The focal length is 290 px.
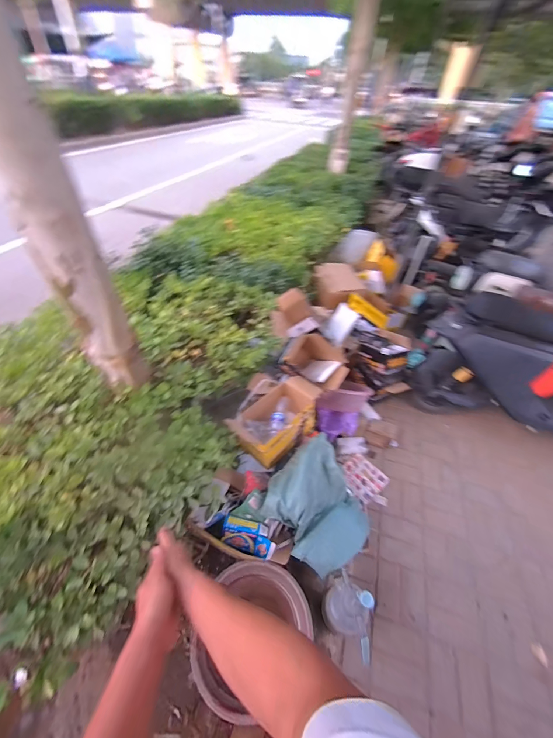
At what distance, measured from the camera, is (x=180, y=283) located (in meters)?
1.963

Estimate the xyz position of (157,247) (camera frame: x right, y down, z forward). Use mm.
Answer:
(-912, -931, 2229)

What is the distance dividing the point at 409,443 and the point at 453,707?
0.941 meters

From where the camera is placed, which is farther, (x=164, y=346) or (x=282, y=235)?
(x=282, y=235)

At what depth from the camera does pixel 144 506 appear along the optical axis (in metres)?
0.957

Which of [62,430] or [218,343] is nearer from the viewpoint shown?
[62,430]

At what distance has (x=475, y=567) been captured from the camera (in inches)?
48.31

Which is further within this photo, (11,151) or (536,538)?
(536,538)

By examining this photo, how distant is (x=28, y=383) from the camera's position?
1261mm

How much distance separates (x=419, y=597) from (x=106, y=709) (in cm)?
123.4

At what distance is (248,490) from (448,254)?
2.483 meters

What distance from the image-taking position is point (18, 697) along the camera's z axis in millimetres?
945

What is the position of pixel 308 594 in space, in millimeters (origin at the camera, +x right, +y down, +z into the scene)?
(130, 908, 1174)

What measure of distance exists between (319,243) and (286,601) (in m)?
2.419

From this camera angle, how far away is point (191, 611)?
1.402 ft

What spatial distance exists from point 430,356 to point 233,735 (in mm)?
1675

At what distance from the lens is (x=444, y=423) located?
1.812 meters

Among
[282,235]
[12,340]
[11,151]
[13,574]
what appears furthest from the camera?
[282,235]

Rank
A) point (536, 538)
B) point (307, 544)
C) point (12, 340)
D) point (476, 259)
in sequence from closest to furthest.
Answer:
point (307, 544) → point (536, 538) → point (12, 340) → point (476, 259)

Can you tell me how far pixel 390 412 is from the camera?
1.776 m

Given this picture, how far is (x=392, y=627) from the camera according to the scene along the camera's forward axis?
1082 mm

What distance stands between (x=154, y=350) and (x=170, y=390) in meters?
0.280

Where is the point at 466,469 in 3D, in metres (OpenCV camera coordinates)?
(1.083, 0.573, 1.664)
